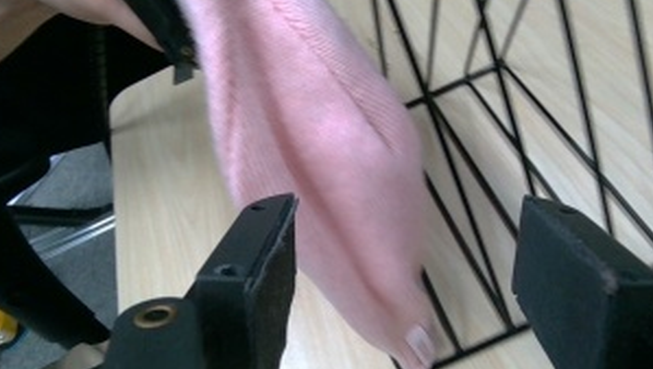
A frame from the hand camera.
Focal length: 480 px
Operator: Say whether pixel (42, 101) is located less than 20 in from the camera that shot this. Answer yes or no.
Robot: no
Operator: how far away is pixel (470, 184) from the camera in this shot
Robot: 12.2 in
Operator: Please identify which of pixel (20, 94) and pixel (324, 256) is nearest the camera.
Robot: pixel (324, 256)
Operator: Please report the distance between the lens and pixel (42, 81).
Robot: 46.0 in
